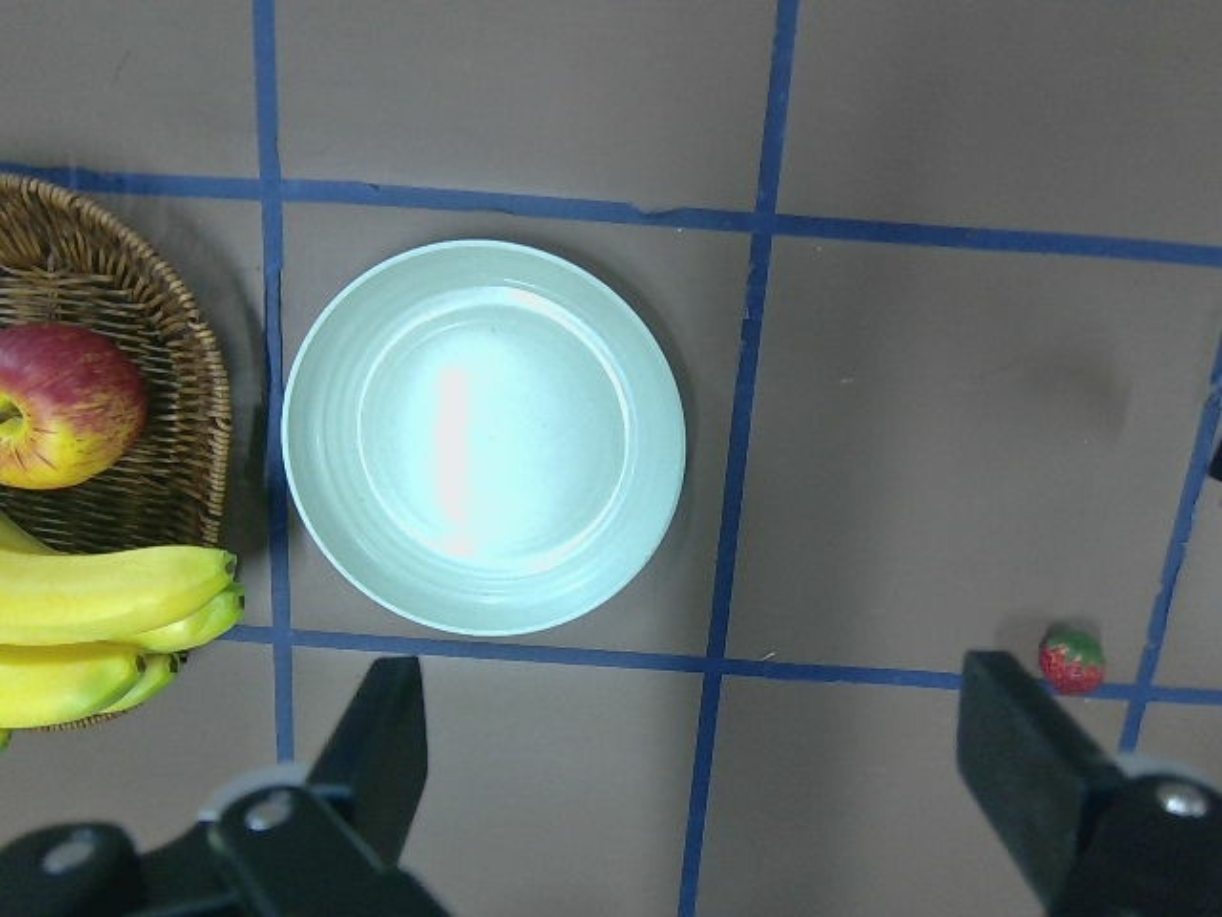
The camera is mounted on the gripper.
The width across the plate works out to 19.7 cm.
